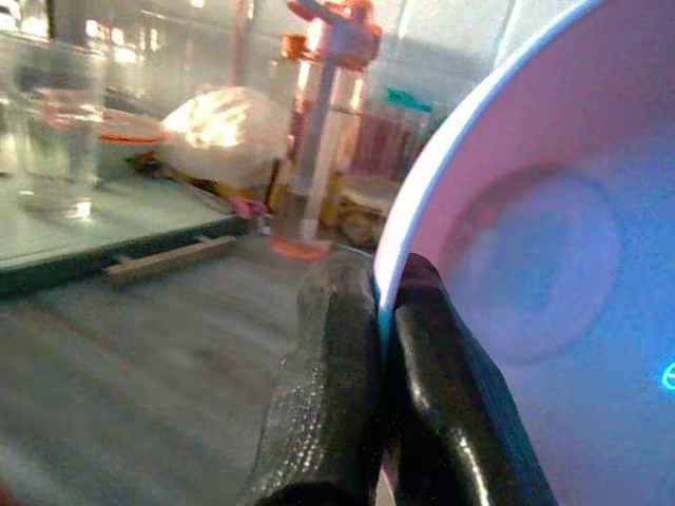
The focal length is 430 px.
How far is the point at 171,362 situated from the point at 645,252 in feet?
0.867

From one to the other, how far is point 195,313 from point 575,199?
0.941 ft

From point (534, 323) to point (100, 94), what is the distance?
0.405 meters

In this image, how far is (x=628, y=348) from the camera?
0.141m

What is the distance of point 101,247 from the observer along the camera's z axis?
0.375 meters

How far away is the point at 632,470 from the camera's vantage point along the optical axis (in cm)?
13.5

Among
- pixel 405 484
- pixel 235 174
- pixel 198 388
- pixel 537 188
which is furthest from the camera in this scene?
pixel 235 174

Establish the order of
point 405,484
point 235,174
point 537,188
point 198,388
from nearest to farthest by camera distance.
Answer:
point 405,484 → point 537,188 → point 198,388 → point 235,174

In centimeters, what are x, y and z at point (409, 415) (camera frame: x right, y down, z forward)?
(1.0, 2.4, 6.0)

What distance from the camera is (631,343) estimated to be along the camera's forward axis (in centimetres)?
14.0

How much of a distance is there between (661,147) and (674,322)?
0.056 m

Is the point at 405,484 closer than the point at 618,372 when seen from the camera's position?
Yes

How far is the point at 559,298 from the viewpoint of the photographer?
138 millimetres

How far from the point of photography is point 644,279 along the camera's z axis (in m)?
0.137

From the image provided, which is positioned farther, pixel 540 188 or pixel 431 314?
pixel 540 188

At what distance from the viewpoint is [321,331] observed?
0.064 m

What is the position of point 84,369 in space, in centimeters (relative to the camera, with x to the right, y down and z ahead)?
(-15.1, 7.2, 25.4)

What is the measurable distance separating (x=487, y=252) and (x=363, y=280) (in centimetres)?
6.8

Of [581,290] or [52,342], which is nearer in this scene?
[581,290]

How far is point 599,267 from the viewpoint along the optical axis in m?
0.138

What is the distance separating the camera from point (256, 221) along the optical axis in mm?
561

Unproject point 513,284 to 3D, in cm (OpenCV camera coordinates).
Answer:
(5.5, 1.1, 13.3)
